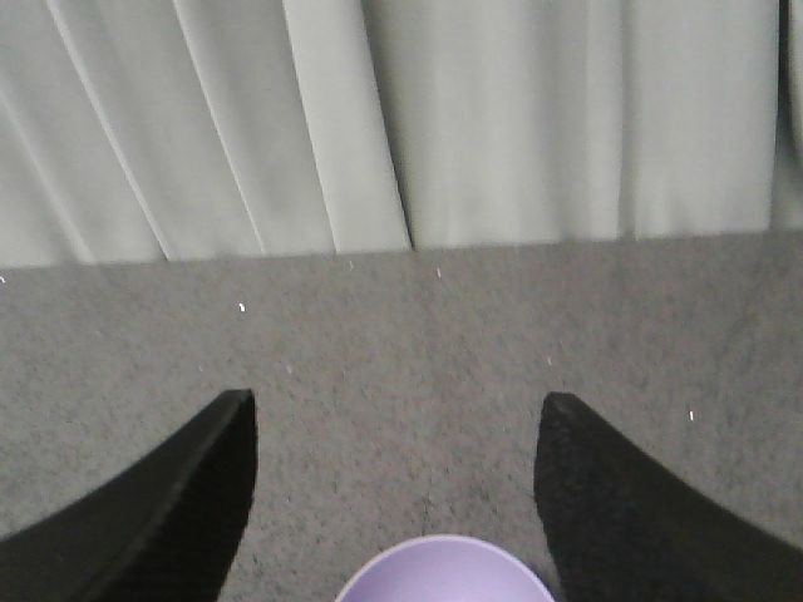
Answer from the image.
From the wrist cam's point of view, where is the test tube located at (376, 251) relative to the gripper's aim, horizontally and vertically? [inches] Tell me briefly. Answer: I don't see a test tube.
